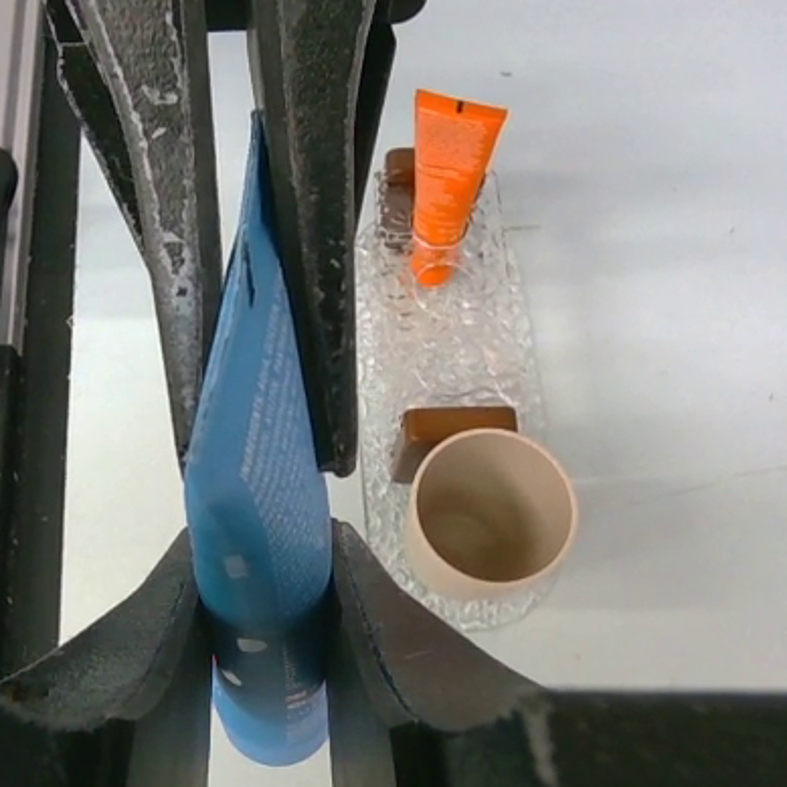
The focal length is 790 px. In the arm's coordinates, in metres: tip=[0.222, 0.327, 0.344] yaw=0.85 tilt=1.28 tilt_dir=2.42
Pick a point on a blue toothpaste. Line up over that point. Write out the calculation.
Blue toothpaste: pixel (255, 486)
Where the gripper would land: (269, 539)
Gap right in the image: about 0.000 m
Gap up in the image: about -0.012 m, ignoring height (the point only appears above the landing spot because of the viewpoint)
Image right, in the arm's axes = (cos(yaw), sin(yaw)) = (cos(0.85), sin(0.85)) = (0.660, 0.751)
Image up, in the arm's axes = (-sin(yaw), cos(yaw)) = (-0.751, 0.660)
Move = gap right * image right + gap up * image up = 0.000 * (0.660, 0.751) + (-0.012) * (-0.751, 0.660) = (0.009, -0.008) m
New position = tip + move = (0.222, 0.327) + (0.009, -0.008) = (0.231, 0.319) m
Distance to move = sqrt(0.009^2 + (-0.008)^2) = 0.012 m
Lined up to begin with (within 0.02 m)? 0.012 < 0.02, so yes
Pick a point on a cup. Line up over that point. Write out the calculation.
Cup: pixel (494, 500)
Where the gripper would land: (269, 539)
Gap right in the image: about 0.118 m
Gap up in the image: about 0.100 m
Image right, in the arm's axes = (cos(yaw), sin(yaw)) = (cos(0.85), sin(0.85)) = (0.660, 0.751)
Image up, in the arm's axes = (-sin(yaw), cos(yaw)) = (-0.751, 0.660)
Move = gap right * image right + gap up * image up = 0.118 * (0.660, 0.751) + 0.100 * (-0.751, 0.660) = (0.003, 0.155) m
New position = tip + move = (0.222, 0.327) + (0.003, 0.155) = (0.225, 0.482) m
Distance to move = sqrt(0.003^2 + 0.155^2) = 0.155 m
Lined up to begin with (within 0.02 m)? 0.155 >= 0.02, so no
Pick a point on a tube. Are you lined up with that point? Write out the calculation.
Tube: pixel (458, 132)
Where the gripper would land: (269, 539)
Gap right in the image: about 0.090 m
Gap up in the image: about 0.255 m
Image right, in the arm's axes = (cos(yaw), sin(yaw)) = (cos(0.85), sin(0.85)) = (0.660, 0.751)
Image up, in the arm's axes = (-sin(yaw), cos(yaw)) = (-0.751, 0.660)
Move = gap right * image right + gap up * image up = 0.090 * (0.660, 0.751) + 0.255 * (-0.751, 0.660) = (-0.132, 0.236) m
New position = tip + move = (0.222, 0.327) + (-0.132, 0.236) = (0.090, 0.563) m
Distance to move = sqrt((-0.132)^2 + 0.236^2) = 0.270 m
Lined up (within 0.02 m)? 0.270 >= 0.02, so no
